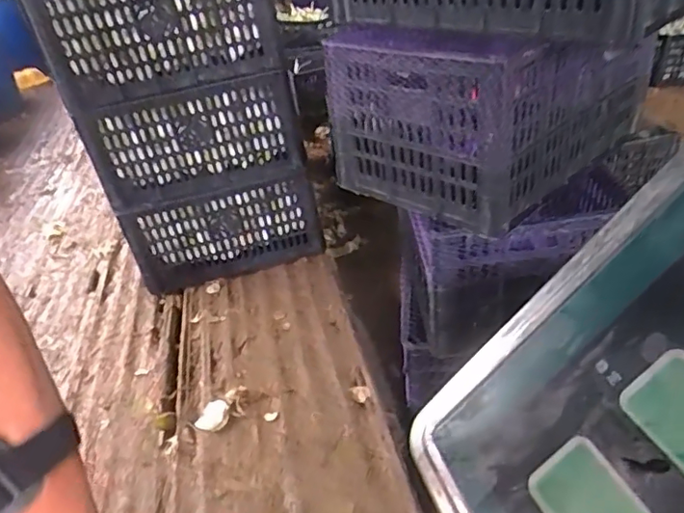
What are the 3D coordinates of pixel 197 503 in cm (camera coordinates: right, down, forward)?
(-21.8, 37.1, 84.1)

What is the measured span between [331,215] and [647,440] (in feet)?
5.600

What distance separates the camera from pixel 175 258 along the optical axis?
51.42 inches

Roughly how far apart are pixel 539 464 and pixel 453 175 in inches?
23.77

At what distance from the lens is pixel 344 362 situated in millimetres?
1051

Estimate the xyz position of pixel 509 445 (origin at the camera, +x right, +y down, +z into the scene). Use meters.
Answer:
(0.049, 0.055, 0.165)

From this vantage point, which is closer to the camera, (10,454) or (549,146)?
(10,454)

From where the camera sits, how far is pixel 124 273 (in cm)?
143.1

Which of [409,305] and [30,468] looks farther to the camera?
[409,305]

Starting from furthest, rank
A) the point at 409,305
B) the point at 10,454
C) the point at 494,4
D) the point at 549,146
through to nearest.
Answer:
the point at 409,305
the point at 549,146
the point at 494,4
the point at 10,454

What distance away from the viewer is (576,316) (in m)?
0.168

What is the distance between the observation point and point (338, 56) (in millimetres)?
772

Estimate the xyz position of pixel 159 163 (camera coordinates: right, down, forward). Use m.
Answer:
(-0.385, -0.196, 1.180)

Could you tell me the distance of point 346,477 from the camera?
32.41 inches

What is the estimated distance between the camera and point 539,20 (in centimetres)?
63.4

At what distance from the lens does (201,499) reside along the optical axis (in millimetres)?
848

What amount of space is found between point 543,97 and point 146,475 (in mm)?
813

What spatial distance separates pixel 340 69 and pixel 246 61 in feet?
1.297

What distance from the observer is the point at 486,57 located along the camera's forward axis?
23.84 inches

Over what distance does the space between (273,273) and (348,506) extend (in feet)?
2.177

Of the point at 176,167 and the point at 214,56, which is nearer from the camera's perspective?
the point at 214,56

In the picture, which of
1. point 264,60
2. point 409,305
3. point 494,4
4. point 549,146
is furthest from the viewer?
point 264,60

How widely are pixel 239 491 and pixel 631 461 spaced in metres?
0.801
